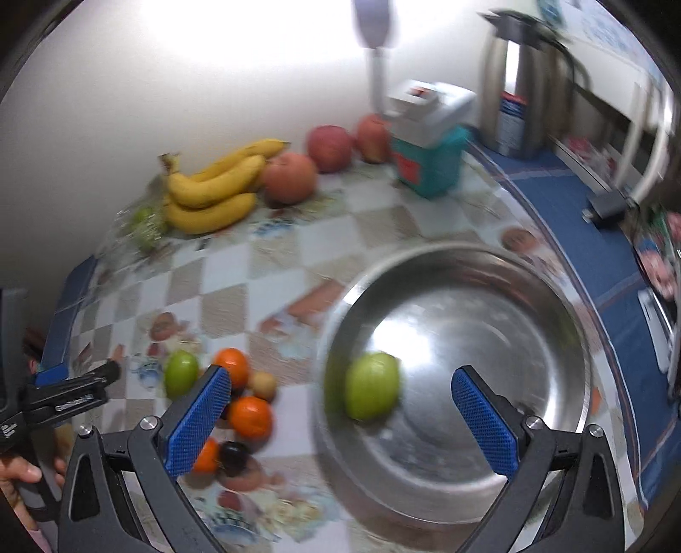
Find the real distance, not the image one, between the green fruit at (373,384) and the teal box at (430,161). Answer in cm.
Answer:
Looks like 23.5 centimetres.
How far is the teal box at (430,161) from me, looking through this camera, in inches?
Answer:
9.8 inches from the camera.
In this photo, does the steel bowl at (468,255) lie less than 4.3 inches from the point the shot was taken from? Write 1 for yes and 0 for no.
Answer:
0
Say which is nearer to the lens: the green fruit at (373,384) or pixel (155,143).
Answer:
Pretty sure it's the green fruit at (373,384).
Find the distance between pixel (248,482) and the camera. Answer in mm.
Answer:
About 172 millimetres.
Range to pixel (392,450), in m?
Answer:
0.171 metres or so.
